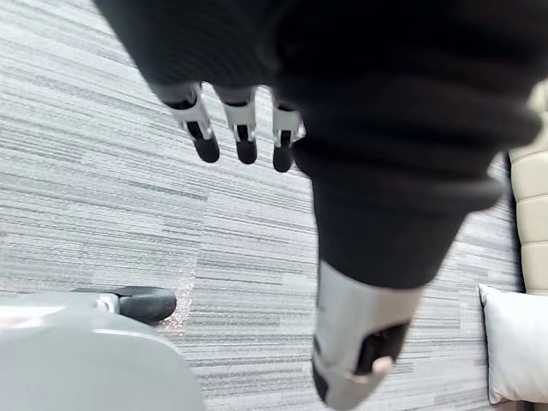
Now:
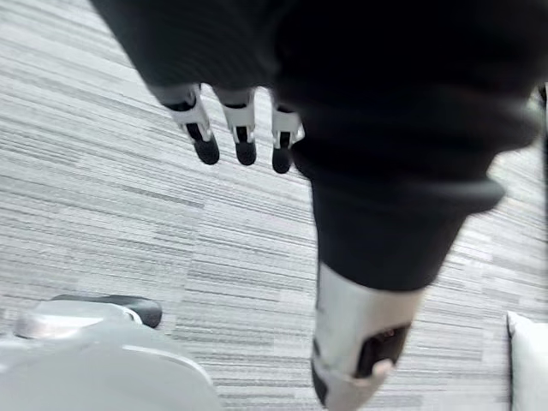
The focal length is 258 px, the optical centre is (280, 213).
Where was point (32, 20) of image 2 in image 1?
[24, 18]
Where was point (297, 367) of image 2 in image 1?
[302, 344]
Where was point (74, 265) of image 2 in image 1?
[87, 259]
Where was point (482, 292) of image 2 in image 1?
[456, 267]
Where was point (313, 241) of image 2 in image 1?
[311, 229]
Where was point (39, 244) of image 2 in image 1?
[50, 241]
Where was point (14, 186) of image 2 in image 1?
[19, 184]
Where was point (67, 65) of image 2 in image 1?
[63, 63]
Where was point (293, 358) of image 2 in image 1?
[298, 335]
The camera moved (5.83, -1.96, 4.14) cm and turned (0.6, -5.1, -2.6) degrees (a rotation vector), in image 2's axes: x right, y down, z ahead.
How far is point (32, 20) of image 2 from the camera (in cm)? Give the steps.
Match in image 1: (24, 18)
Lens distortion: too large to triangulate
Estimated depth ≈ 54.2 cm
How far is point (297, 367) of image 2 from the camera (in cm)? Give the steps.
Match in image 1: (302, 344)
Lens distortion: small
With the camera's turn undone = (302, 344) rotated by (-0.6, 5.1, 2.6) degrees = (319, 350)
Disparity in x = 319 − 297 = 22 px
Pixels from centre = 319 − 280 = 39 px
Depth = (focal length × move right − pixels from centre × move ahead) / disparity = (258 × 5.83 − 39 × 4.14) / 22 = (1504.14 − 161.46) / 22 = 1342.68 / 22 = 61.0 cm
